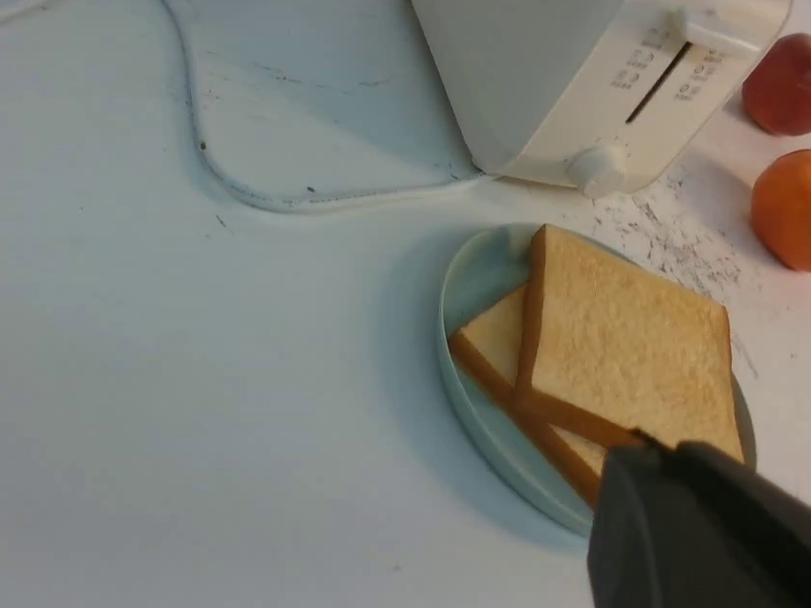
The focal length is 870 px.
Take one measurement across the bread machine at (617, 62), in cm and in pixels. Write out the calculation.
Actual size ≈ 18.0 cm
Endpoints: (436, 62), (755, 62)
Size in pixels = 755 − 436 = 319 px
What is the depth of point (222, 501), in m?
0.340
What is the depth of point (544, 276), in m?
0.438
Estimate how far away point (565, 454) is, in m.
0.394
